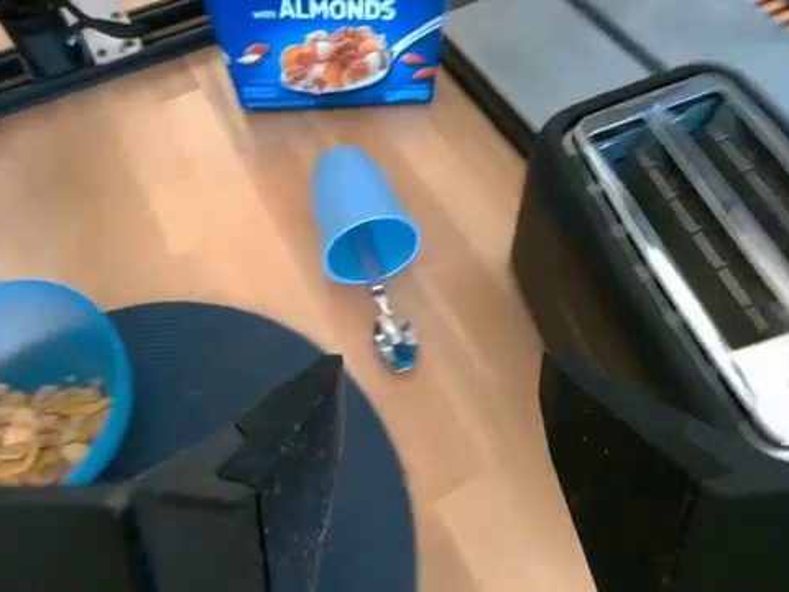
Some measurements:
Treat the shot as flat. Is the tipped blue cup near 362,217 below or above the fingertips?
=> Above
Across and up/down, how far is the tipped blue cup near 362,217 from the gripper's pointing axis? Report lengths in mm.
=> Left by 27 mm / down by 30 mm
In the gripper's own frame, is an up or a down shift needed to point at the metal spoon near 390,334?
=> Down
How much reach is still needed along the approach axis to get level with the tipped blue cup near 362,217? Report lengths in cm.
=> Around 29.1 cm
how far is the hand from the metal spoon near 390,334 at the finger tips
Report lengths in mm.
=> Around 310 mm
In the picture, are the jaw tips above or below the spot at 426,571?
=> Above
